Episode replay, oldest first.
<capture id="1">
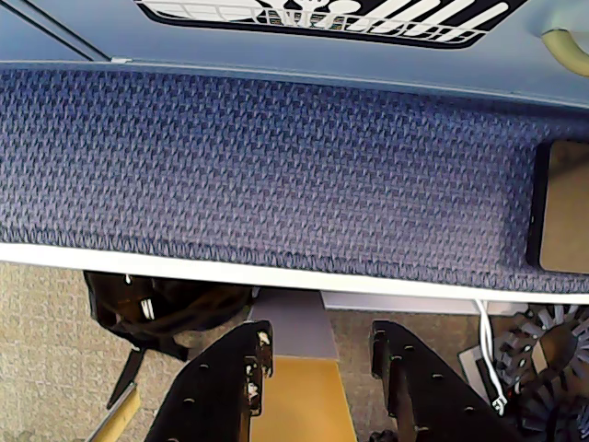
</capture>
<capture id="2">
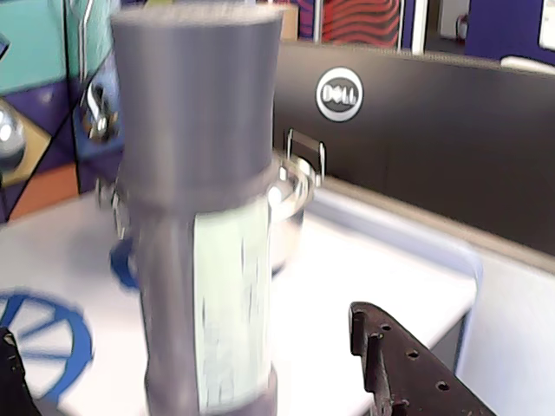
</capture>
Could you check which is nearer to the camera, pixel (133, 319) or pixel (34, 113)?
pixel (133, 319)
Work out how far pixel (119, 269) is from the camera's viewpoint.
28.2 centimeters
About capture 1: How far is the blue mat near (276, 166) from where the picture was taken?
23.3 centimeters
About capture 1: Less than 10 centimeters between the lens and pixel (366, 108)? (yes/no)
no
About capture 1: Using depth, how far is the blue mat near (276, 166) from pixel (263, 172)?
0.6 centimeters
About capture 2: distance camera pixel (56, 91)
31.0 centimeters
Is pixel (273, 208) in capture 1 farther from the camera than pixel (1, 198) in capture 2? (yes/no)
no
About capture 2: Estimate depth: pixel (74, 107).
32.0 centimeters
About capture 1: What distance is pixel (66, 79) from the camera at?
22.9 centimeters
